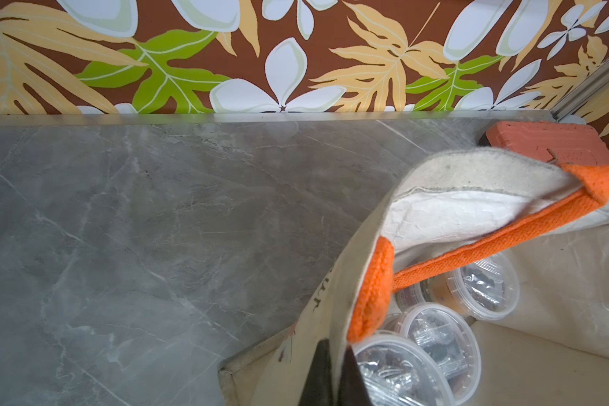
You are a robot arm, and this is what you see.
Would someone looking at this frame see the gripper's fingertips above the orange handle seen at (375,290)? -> no
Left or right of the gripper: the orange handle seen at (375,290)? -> right
